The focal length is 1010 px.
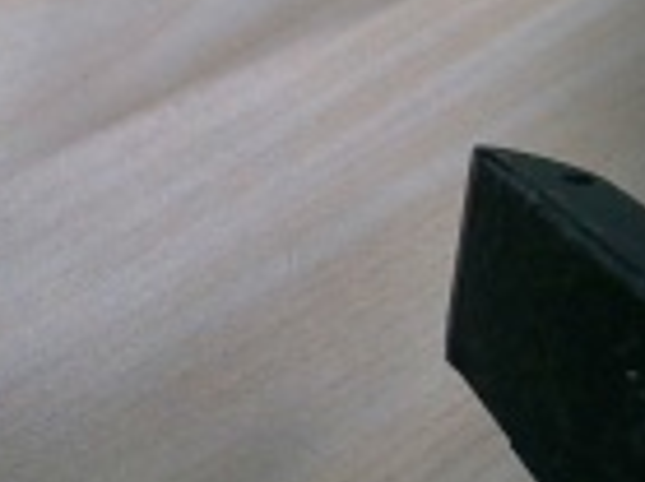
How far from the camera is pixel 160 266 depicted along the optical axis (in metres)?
0.13

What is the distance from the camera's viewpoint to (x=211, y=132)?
0.479 ft

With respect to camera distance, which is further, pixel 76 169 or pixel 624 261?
pixel 76 169

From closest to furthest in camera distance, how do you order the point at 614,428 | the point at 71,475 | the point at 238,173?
the point at 614,428 < the point at 71,475 < the point at 238,173

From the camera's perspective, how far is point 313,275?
0.461 ft

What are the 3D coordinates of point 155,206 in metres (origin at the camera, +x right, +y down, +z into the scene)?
(-0.023, -0.005, 0.138)

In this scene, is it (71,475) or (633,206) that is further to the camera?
(71,475)

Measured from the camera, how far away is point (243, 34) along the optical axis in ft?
0.51

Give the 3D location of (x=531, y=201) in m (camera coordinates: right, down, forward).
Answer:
(0.018, -0.004, 0.094)

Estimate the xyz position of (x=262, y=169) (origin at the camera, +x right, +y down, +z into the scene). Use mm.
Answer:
(-9, -10, 146)

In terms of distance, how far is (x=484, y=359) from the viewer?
103mm

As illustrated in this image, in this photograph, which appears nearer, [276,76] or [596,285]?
[596,285]

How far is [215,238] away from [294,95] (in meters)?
0.03

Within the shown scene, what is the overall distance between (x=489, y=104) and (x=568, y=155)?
0.046 feet

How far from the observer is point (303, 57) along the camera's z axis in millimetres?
158

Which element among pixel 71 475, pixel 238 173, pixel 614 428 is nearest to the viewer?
pixel 614 428

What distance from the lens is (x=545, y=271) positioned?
9.2 cm

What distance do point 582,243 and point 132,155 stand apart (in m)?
0.07

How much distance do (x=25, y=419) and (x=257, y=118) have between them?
0.187ft

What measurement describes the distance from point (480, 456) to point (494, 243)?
0.04 m

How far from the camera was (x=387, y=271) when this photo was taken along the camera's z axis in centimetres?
14.4

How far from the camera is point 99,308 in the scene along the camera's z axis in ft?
0.42

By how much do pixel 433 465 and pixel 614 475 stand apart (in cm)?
5.1
